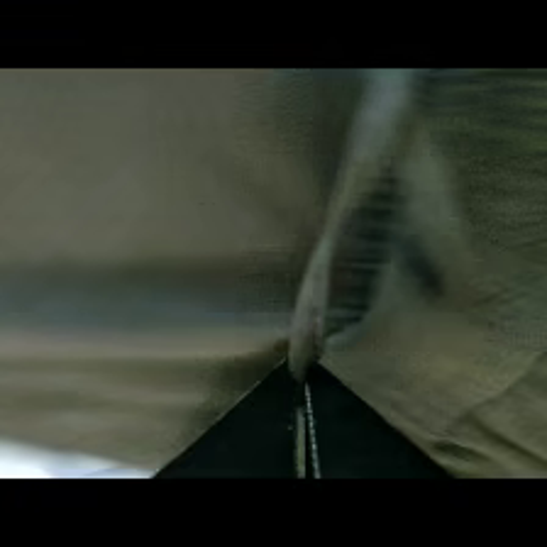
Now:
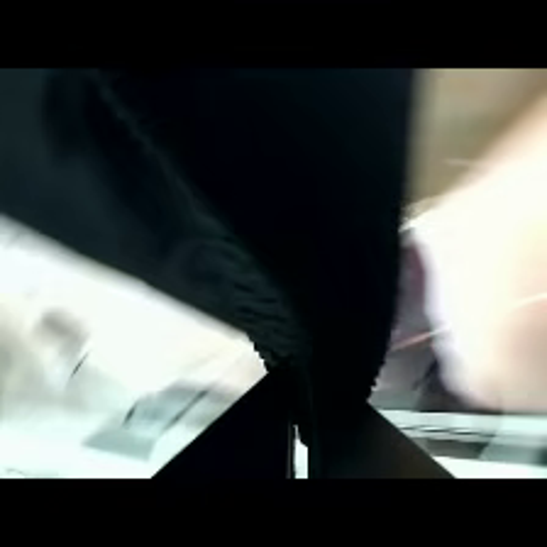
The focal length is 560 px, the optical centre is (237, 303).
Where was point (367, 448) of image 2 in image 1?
on the gripper
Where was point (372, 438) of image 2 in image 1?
on the gripper
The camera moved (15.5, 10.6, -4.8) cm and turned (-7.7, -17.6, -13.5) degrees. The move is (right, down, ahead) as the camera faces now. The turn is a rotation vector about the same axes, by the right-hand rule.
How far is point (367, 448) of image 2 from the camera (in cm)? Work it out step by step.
Same point in image 1: it moves with the camera, so can't triangulate
Depth by eye ≈ 11.0 cm
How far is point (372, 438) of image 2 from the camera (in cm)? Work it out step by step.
Same point in image 1: it moves with the camera, so can't triangulate
Depth by eye ≈ 11.4 cm
